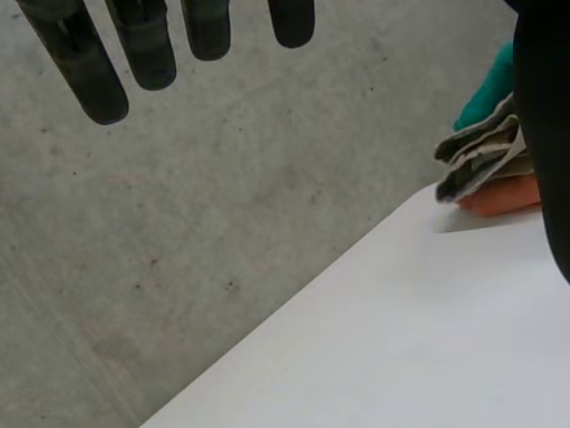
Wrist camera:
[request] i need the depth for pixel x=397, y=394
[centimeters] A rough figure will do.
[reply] 41 cm
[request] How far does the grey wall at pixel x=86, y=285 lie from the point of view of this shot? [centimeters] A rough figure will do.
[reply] 65 cm
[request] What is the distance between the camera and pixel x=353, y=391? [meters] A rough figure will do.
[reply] 0.45 m
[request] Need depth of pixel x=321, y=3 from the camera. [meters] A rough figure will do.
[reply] 0.90 m
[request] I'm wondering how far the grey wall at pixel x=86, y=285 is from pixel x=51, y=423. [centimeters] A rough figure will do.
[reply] 17 cm
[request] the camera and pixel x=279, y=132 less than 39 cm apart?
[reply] Nope
